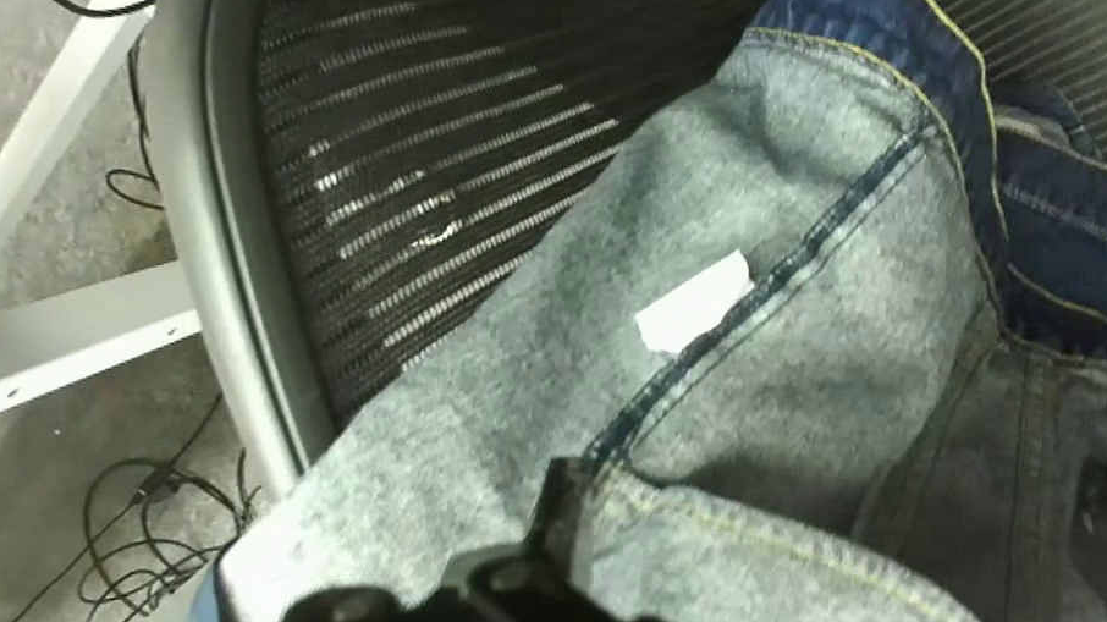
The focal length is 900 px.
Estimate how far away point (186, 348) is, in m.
1.488
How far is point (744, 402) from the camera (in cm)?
28.5
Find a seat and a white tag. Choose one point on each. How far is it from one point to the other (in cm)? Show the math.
Seat: at (411, 73), depth ≈ 29.2 cm
White tag: at (687, 312), depth ≈ 30.0 cm
Difference in the image plane ≈ 11.8 cm
Depth difference = 30.0 − 29.2 = 0.8 cm
Straight-line distance = √(difference in the image plane² + depth difference²) = √(11.8² + 0.8²) = 11.8 cm
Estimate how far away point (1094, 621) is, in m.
0.298
